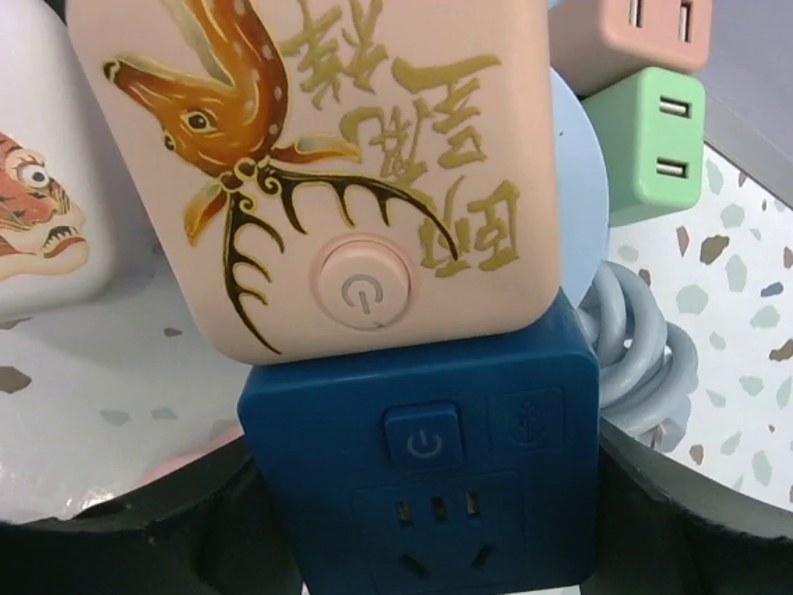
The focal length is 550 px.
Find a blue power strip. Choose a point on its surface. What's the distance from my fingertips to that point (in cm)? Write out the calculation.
Where the fingertips would meet: at (441, 410), depth ≈ 14.9 cm
Blue power strip: at (427, 468), depth ≈ 9.2 cm
Ahead = object depth − fingertip depth = 9.2 − 14.9 = -5.7 cm
Right of the fingertips ≈ -0.2 cm
Down from the fingertips ≈ 0.3 cm
Total distance = √(ahead² + right² + down²) = √((-5.7)² + (-0.2)² + 0.3²) = 5.7 cm
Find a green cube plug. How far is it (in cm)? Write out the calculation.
Position in the image: (648, 119)
Edges: (638, 73), (670, 213)
Apparent span = √((670 − 638)² + (213 − 73)²) = 144 px
Real span ≈ 4.2 cm
Depth = focal length × real span / apparent span = 550 × 4.2 / 144 = 16.0 cm
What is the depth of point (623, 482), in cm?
9.2
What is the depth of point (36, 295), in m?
0.10
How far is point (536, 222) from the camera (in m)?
0.08
